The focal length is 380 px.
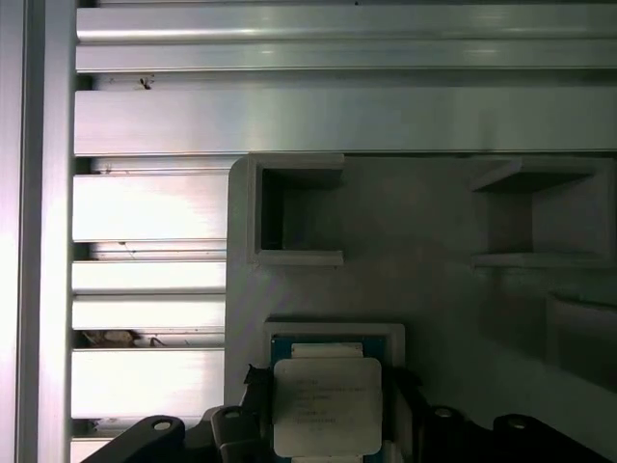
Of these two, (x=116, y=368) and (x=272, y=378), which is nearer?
(x=272, y=378)

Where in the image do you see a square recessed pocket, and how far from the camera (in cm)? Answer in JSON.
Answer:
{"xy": [333, 336], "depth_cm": 15.5}

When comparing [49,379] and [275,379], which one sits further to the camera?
[49,379]

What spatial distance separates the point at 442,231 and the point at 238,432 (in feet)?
0.385

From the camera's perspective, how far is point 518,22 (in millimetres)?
179

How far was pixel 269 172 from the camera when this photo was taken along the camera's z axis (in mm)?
138

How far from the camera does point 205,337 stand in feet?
0.571

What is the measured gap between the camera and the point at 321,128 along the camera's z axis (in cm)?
17.6

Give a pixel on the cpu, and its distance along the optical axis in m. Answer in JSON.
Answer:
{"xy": [328, 406], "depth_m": 0.148}

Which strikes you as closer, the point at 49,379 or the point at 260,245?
the point at 260,245

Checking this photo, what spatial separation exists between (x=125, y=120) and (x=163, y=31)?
46mm

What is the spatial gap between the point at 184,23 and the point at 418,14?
0.364 ft

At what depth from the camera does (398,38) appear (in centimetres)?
17.9

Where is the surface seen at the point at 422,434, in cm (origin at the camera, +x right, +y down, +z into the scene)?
(3.4, 5.8, 11.1)

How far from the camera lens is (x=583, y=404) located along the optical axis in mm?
166

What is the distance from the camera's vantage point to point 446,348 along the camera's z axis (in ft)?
0.547

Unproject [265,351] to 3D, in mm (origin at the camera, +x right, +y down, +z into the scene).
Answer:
(-17, 47, 155)

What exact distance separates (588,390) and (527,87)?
0.459 feet

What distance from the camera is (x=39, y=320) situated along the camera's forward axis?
174 millimetres
